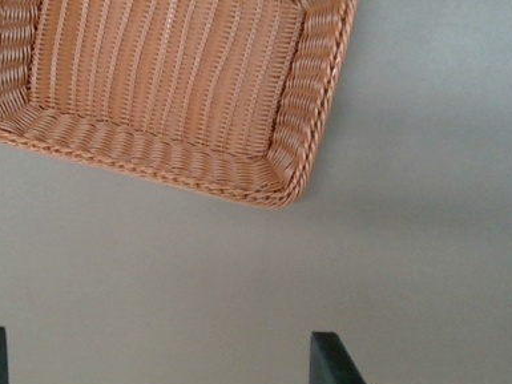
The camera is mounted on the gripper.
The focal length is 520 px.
With respect to the fingers, the basket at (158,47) is located on the left.
Along the camera's viewing axis, the basket is 55 cm out.
